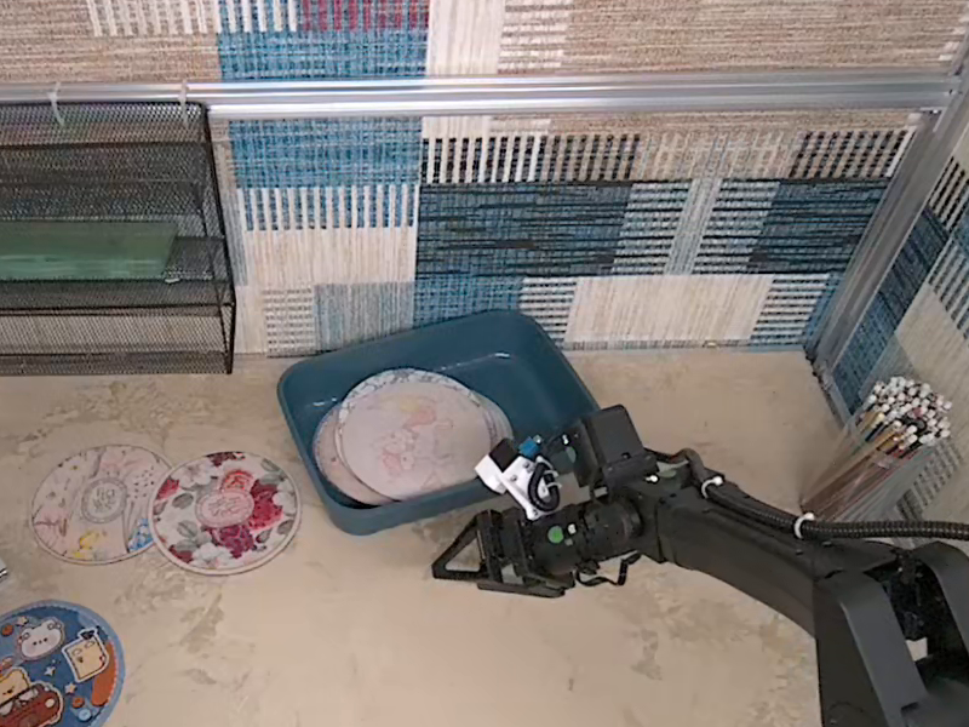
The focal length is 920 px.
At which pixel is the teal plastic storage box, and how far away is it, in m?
(545, 395), 1.172 m
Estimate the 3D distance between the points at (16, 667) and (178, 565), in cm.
19.8
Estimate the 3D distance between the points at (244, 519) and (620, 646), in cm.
44.0
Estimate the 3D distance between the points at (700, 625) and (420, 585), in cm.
30.2
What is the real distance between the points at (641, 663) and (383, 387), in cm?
44.8
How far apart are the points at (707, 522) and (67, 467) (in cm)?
76.6
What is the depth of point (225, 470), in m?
1.118
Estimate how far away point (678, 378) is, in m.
1.214
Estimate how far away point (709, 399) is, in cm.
121.0
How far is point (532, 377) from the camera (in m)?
1.189
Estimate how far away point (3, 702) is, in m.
0.935
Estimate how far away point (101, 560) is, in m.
1.041
